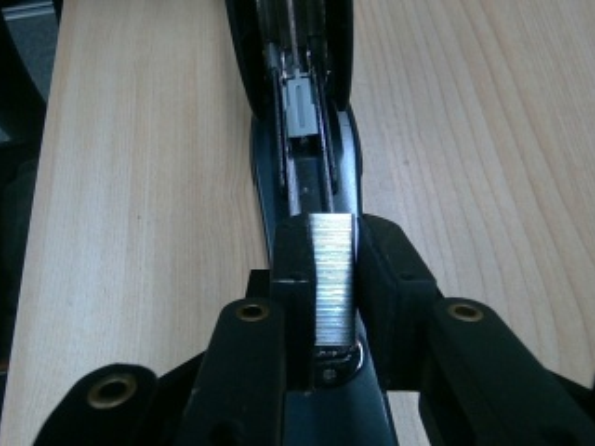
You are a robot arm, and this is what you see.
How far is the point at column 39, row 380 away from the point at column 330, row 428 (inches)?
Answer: Approx. 5.0 inches.
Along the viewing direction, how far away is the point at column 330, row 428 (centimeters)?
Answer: Approx. 14.8 centimeters.
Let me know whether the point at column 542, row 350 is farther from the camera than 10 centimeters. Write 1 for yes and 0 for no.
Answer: 1
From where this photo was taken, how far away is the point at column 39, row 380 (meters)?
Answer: Approx. 0.176 meters.
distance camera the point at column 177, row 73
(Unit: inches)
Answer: Approx. 9.2 inches.
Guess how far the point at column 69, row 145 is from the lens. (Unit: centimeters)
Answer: Approx. 22.0 centimeters.
